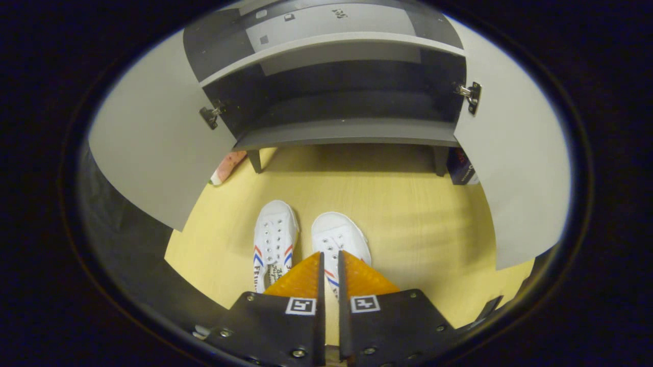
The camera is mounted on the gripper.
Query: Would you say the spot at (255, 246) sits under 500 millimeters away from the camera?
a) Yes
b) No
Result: a
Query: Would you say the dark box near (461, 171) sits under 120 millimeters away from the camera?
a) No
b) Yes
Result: a
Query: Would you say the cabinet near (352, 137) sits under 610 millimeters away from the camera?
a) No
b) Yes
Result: b
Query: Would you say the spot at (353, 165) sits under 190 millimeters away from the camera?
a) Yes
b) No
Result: b
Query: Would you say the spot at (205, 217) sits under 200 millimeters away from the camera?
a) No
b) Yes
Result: a
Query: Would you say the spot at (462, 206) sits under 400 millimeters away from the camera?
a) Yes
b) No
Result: a
